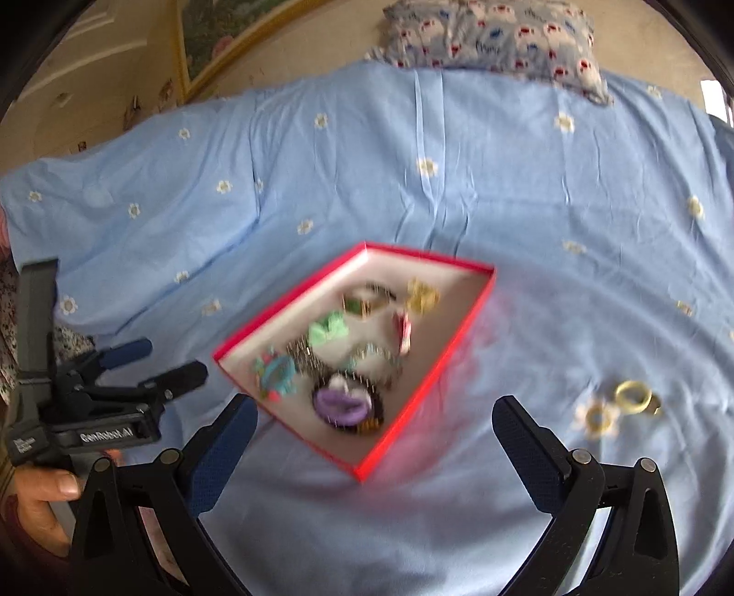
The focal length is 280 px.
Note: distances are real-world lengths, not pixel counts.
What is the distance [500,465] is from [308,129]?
2.616 feet

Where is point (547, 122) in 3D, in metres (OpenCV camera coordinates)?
(0.350, -0.386, 0.385)

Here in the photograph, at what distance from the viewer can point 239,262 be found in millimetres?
614

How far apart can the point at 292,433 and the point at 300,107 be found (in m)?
0.798

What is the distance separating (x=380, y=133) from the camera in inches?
20.82

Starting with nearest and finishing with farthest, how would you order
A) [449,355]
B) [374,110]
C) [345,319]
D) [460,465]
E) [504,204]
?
[460,465] → [449,355] → [345,319] → [504,204] → [374,110]

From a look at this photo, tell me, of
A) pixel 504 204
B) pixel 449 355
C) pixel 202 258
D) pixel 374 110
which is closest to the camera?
pixel 449 355

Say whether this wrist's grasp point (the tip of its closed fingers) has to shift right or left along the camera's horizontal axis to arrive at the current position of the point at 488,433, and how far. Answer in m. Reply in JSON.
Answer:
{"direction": "right", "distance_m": 0.083}

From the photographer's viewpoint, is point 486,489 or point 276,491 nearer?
point 486,489

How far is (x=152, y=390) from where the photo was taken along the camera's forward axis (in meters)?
0.119

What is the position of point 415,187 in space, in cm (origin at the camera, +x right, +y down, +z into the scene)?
(8.6, -25.8, 52.8)

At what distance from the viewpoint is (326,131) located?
598 millimetres

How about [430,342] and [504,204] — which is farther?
[504,204]

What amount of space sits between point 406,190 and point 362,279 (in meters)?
0.267

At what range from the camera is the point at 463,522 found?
129 millimetres

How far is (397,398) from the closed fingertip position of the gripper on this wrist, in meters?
0.106

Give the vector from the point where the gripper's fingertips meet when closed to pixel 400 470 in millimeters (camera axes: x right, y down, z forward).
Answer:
(18, 72, 45)

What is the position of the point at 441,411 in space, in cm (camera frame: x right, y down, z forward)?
(5.4, 7.7, 20.8)

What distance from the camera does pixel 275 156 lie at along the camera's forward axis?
70.7 cm

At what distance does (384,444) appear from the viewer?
0.179 meters

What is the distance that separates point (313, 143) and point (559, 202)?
1.956 ft

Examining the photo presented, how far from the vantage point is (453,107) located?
0.464m

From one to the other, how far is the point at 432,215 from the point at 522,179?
0.198 m

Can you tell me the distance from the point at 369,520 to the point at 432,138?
62.5cm

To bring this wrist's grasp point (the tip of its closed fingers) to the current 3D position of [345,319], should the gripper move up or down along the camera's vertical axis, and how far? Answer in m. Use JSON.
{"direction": "up", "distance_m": 0.030}

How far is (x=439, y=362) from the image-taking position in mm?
225

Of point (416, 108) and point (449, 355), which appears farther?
point (416, 108)
